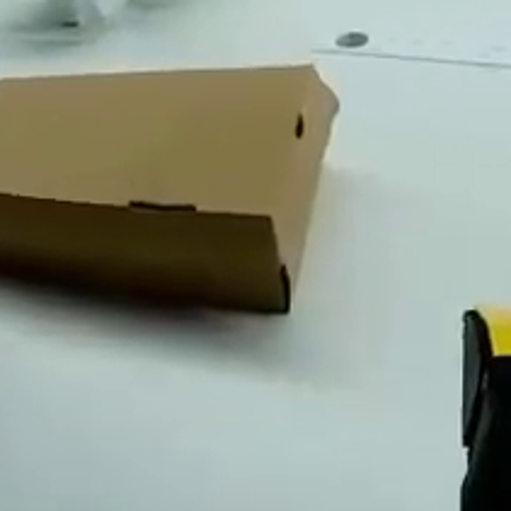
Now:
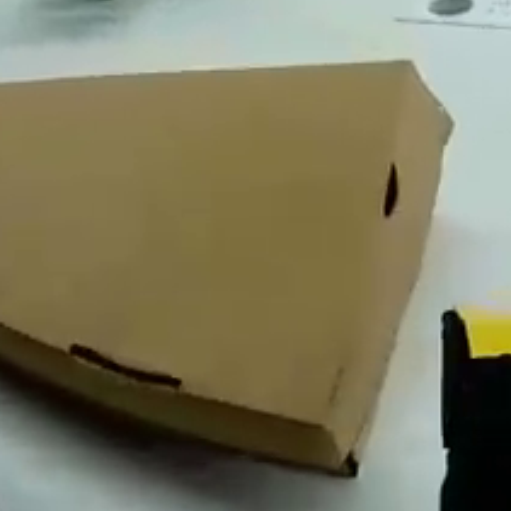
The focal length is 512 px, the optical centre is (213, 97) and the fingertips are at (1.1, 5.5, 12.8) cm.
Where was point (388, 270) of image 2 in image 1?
[298, 170]
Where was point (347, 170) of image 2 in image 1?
[267, 119]
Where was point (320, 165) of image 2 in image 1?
[247, 120]
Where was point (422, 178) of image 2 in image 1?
[318, 130]
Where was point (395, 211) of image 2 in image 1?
[302, 137]
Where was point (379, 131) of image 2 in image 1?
[290, 101]
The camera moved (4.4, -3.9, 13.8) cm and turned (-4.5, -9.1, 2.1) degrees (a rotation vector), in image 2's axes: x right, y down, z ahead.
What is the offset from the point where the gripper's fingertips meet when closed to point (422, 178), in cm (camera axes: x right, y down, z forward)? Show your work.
In image 1: (318, 130)
Lens distortion: large, but it has little effect on this depth
Without the rotation = (318, 130) rotated by (4.5, 9.1, -2.1) degrees = (407, 85)
Disparity in y = 85 - 178 = -93 px
Pixels from centre = 85 - 97 = -12 px
Depth = (focal length × move down - pixels from centre × move ahead) / disparity = (512 × (-3.9) - (-12) × 13.8) / (-93) = (-1996.8 - (-165.6)) / (-93) = -1831.2 / (-93) = 19.7 cm
Right of the camera ≈ 8.7 cm
Down from the camera ≈ 3.3 cm
From the fingertips = (right, down, depth) - fingertips = (8.7, 3.3, 19.7) - (1.1, 5.5, 12.8) = (7.6, -2.2, 6.9) cm
If I closed now, would that point be between the fingertips? no
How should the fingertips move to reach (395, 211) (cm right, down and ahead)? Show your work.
In image 1: (302, 137)
Lens distortion: large, but it has little effect on this depth
Without the rotation = (302, 137) rotated by (4.5, 9.1, -2.1) degrees = (389, 93)
Disparity in y = 93 - 211 = -118 px
Pixels from centre = 93 - 97 = -4 px
Depth = (focal length × move down - pixels from centre × move ahead) / disparity = (512 × (-3.9) - (-4) × 13.8) / (-118) = (-1996.8 - (-55.2)) / (-118) = -1941.6 / (-118) = 16.5 cm
Right of the camera ≈ 6.3 cm
Down from the camera ≈ 3.9 cm
From the fingertips = (right, down, depth) - fingertips = (6.3, 3.9, 16.5) - (1.1, 5.5, 12.8) = (5.2, -1.6, 3.7) cm
If I closed now, would that point be between the fingertips? no
